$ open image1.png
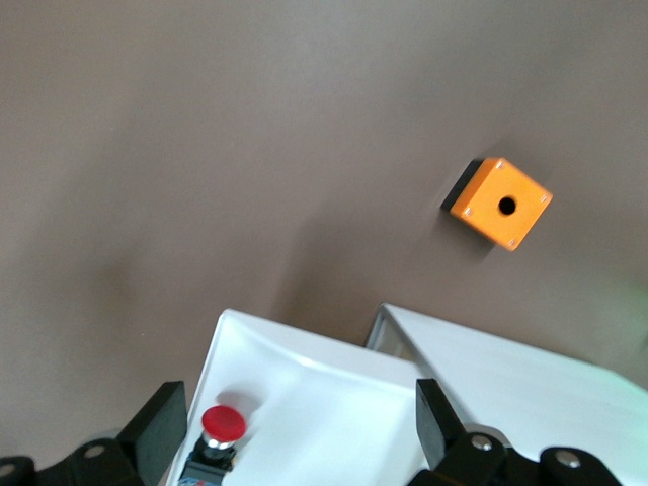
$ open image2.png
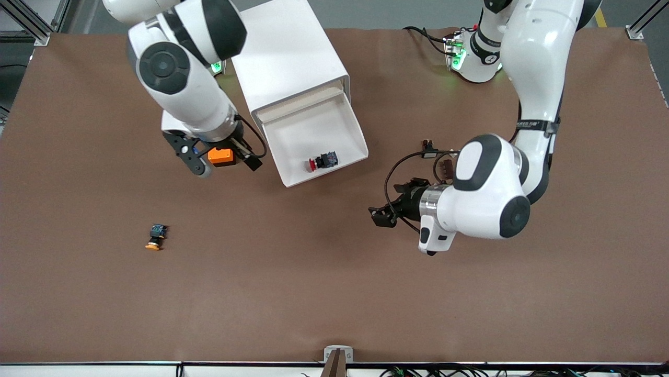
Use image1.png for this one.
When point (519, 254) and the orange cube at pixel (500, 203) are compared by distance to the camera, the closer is the orange cube at pixel (500, 203).
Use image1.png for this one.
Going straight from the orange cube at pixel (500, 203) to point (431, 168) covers 89 millimetres.
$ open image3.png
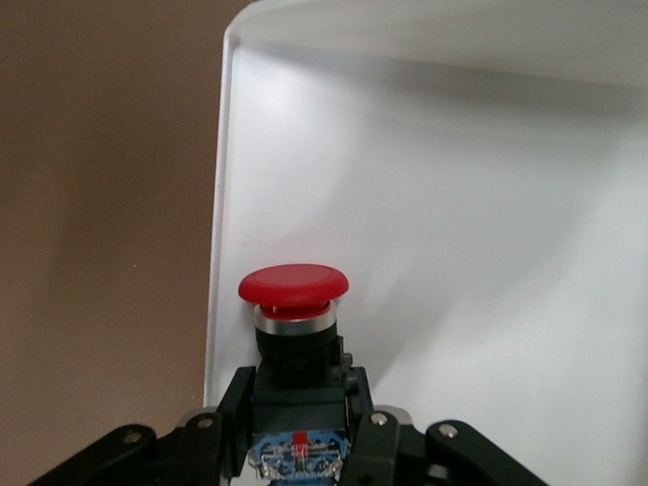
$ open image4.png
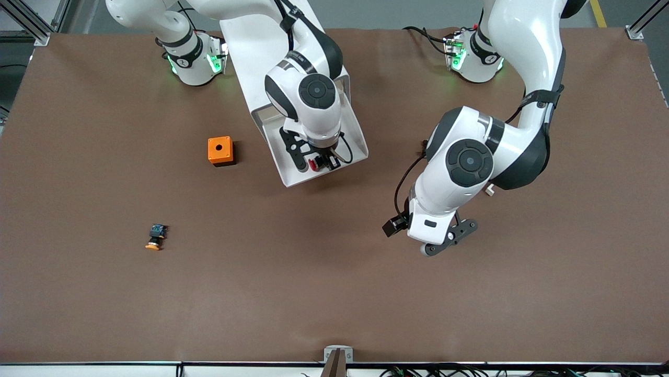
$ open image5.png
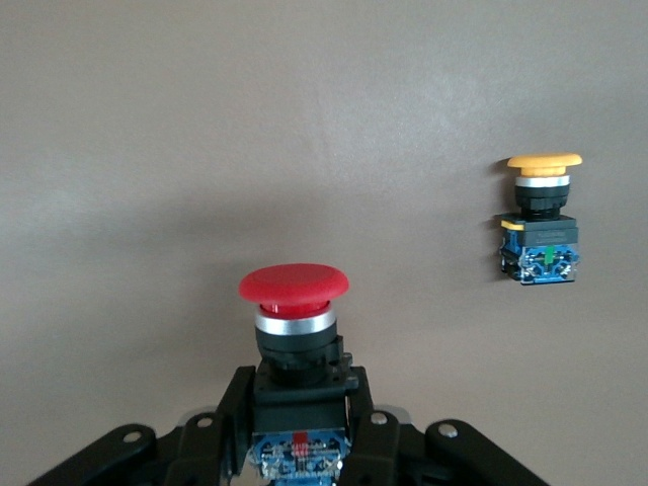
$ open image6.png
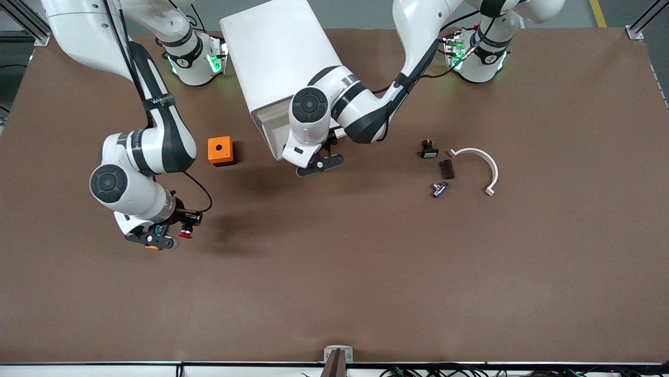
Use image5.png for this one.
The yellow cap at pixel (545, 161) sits 221 millimetres from the camera.
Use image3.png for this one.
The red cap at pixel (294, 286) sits 128 millimetres from the camera.
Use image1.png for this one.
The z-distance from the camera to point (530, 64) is 454 millimetres.
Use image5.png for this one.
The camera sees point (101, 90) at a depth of 234 millimetres.
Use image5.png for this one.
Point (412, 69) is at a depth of 236 millimetres.
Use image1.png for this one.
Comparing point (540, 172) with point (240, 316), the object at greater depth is point (540, 172).
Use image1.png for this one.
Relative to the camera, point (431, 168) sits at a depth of 469 millimetres.
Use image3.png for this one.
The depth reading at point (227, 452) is 119 millimetres.
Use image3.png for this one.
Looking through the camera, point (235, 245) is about 151 millimetres away.
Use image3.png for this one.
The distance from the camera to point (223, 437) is 111 millimetres.
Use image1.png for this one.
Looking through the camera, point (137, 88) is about 420 millimetres away.
